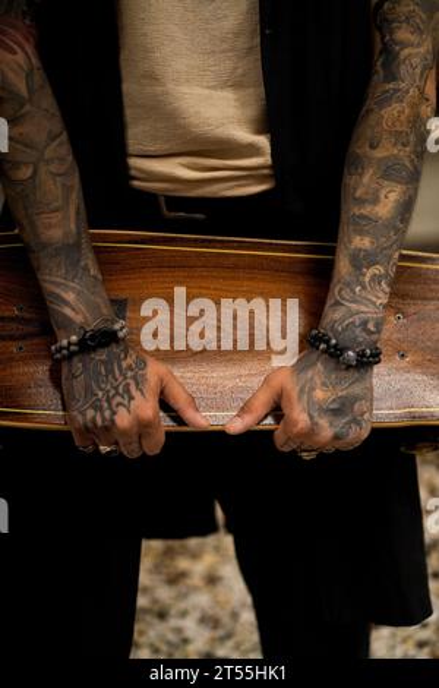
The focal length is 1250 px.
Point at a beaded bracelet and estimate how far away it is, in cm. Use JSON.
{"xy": [91, 338], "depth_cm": 115.6}
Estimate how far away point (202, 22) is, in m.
1.209
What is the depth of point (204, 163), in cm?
123.9
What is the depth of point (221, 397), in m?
1.210
